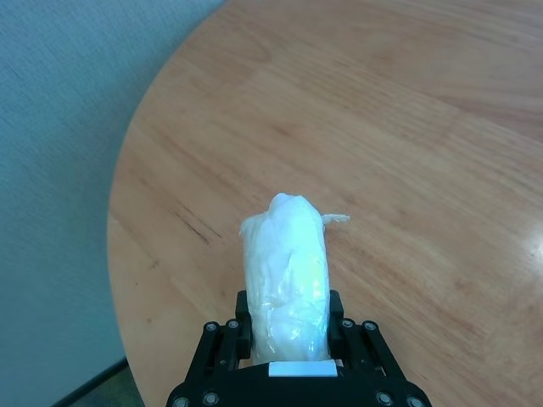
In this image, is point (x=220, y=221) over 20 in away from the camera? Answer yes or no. no
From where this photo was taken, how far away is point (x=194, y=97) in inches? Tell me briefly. 12.1 in or so.
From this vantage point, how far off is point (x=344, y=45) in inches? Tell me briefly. I'd say 11.8 in.
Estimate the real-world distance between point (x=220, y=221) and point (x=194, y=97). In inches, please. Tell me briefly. That's roughly 5.4 in.
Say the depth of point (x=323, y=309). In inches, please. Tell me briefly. Close to 5.8 in.
